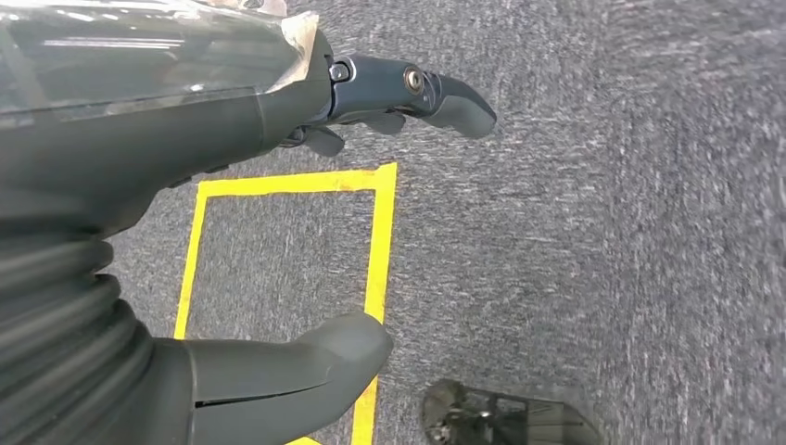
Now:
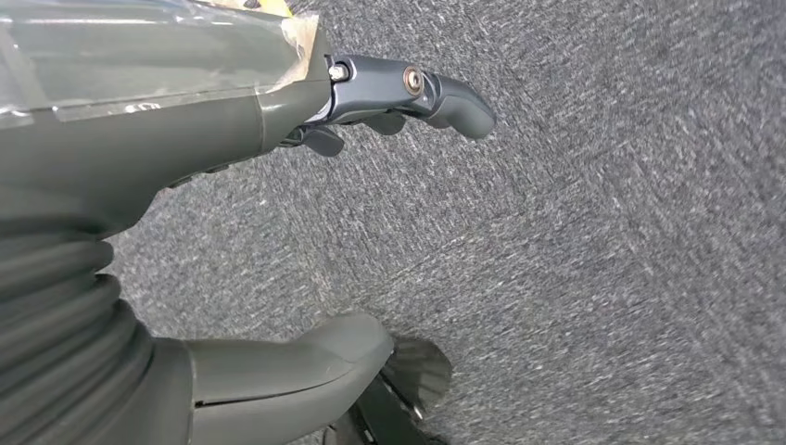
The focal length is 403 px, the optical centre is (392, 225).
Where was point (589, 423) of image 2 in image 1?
out of view
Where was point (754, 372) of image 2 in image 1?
out of view
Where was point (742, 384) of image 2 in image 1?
out of view
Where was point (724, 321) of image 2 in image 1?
out of view
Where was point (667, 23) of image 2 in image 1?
out of view
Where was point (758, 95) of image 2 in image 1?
out of view
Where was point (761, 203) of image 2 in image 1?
out of view
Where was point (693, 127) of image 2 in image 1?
out of view
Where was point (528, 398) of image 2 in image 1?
out of view
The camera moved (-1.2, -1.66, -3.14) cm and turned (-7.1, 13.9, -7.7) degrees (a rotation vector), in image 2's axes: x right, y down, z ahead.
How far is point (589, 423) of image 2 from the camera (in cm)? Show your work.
Same point in image 1: out of view, so can't triangulate
Depth ≈ 45.2 cm
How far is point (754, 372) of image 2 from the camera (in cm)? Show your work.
Same point in image 1: out of view, so can't triangulate
Depth ≈ 43.3 cm
